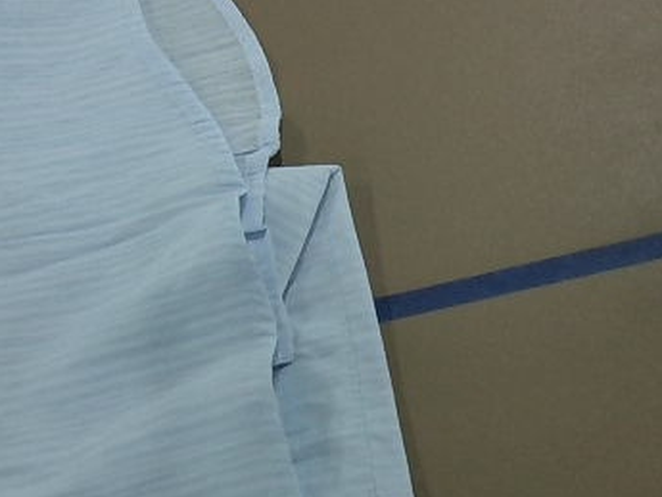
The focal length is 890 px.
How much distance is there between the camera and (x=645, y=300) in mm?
295

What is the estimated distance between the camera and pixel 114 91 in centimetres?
41.2

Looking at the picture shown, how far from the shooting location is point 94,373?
34.2 cm

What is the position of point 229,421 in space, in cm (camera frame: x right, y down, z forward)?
(-3.6, 6.1, 31.4)

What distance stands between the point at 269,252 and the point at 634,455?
0.153m

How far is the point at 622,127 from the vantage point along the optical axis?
0.328 meters

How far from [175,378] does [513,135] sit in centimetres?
15.7

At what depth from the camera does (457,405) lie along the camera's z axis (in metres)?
0.298

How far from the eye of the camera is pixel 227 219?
0.356 meters

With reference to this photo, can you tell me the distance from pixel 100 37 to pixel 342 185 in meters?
0.158

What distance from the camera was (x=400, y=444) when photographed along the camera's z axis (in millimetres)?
295

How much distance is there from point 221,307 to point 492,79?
5.52 inches

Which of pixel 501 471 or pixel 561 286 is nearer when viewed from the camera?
pixel 501 471

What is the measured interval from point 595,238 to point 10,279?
0.775 feet

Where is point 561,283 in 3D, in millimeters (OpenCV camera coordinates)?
(81, 12, 307)

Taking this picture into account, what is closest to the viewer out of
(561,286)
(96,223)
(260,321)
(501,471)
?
(501,471)

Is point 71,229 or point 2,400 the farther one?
point 71,229

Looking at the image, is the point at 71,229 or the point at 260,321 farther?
the point at 71,229

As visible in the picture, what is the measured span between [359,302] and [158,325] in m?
0.079

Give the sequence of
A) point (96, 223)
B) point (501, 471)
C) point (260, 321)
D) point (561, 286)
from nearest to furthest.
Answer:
point (501, 471)
point (561, 286)
point (260, 321)
point (96, 223)

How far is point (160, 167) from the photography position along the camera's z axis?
1.256 feet

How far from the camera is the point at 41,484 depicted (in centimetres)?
32.5

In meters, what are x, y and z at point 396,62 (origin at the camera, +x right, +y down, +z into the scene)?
(0.027, -0.078, 0.373)
